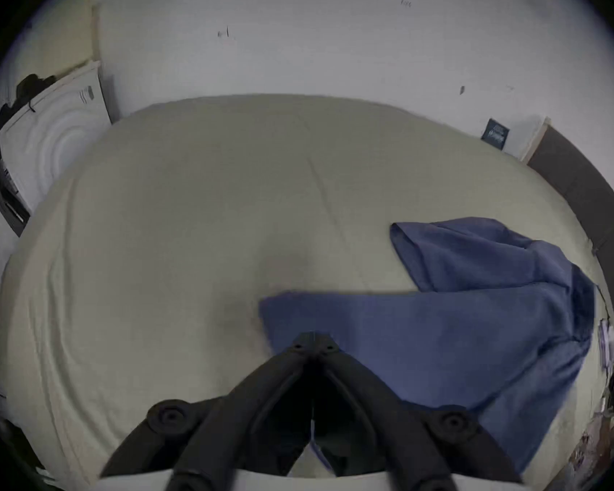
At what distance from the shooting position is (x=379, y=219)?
201mm

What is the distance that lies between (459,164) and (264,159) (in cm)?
39.9

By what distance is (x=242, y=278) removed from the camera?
0.15 m

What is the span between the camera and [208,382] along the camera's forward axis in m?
0.10

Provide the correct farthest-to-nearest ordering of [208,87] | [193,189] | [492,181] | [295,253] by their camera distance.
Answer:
[208,87] → [492,181] → [193,189] → [295,253]

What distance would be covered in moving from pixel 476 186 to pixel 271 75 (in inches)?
29.70

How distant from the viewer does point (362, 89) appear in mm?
619

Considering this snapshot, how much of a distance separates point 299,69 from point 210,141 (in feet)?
1.83

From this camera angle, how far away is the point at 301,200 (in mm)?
209

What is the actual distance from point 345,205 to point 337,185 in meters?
0.04

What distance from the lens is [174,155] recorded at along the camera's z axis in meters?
0.27

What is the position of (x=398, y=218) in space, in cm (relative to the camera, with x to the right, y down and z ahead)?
(9.7, -3.0, 20.5)

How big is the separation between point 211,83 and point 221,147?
0.63 meters

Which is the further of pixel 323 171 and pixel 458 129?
pixel 458 129

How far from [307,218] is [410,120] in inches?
23.48

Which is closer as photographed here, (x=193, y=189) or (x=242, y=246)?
(x=242, y=246)

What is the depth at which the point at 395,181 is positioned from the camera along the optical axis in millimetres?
251

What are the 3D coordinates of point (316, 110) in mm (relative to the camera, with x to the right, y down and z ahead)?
(21, -340, 448)

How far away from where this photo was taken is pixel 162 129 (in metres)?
0.36

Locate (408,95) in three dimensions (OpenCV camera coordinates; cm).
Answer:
(39.5, -60.2, 60.9)

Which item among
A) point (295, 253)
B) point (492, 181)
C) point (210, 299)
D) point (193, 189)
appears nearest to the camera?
point (210, 299)

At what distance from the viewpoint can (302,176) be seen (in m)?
0.24
